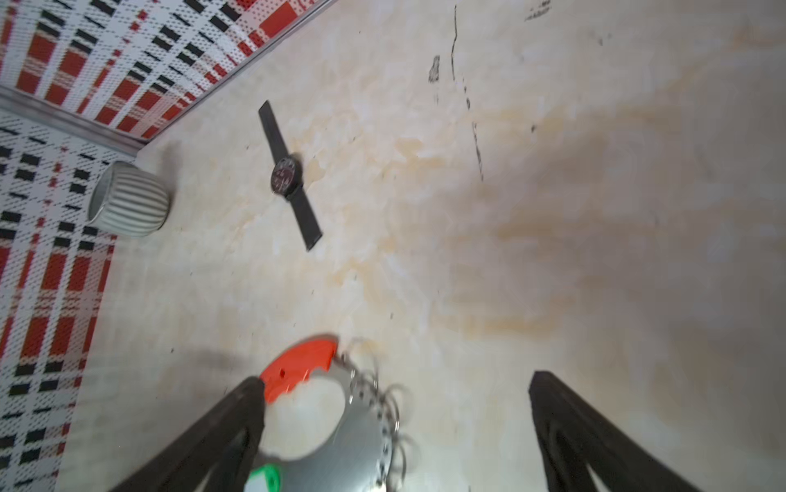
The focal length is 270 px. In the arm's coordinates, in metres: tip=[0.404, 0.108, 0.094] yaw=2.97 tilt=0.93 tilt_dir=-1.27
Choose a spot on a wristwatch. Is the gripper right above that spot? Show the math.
Wristwatch: pixel (287, 171)
Going straight down, the gripper lands at: (470, 376)
Gap right in the picture ≈ -0.176 m
Gap up in the picture ≈ 0.176 m
Picture right, in the arm's axes = (cos(yaw), sin(yaw)) = (cos(2.97), sin(2.97)) = (-0.985, 0.171)
Picture up, in the arm's axes = (-sin(yaw), cos(yaw)) = (-0.171, -0.985)
Move = gap right × picture right + gap up × picture up = -0.176 × (-0.985, 0.171) + 0.176 × (-0.171, -0.985) = (0.143, -0.203) m
Target = tip + move = (0.404, 0.108) + (0.143, -0.203) = (0.547, -0.095) m
Distance to move = √(0.143² + (-0.203)²) = 0.248 m
Lined up (within 0.02 m)? 0.248 ≥ 0.02, so no
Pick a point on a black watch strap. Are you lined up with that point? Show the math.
Black watch strap: pixel (304, 214)
Going straight down, the gripper lands at: (470, 376)
Gap right in the picture ≈ -0.154 m
Gap up in the picture ≈ 0.130 m
Picture right, in the arm's axes = (cos(yaw), sin(yaw)) = (cos(2.97), sin(2.97)) = (-0.985, 0.171)
Picture up, in the arm's axes = (-sin(yaw), cos(yaw)) = (-0.171, -0.985)
Move = gap right × picture right + gap up × picture up = -0.154 × (-0.985, 0.171) + 0.130 × (-0.171, -0.985) = (0.129, -0.154) m
Target = tip + move = (0.404, 0.108) + (0.129, -0.154) = (0.533, -0.046) m
Distance to move = √(0.129² + (-0.154)²) = 0.201 m
Lined up (within 0.02 m)? 0.201 ≥ 0.02, so no
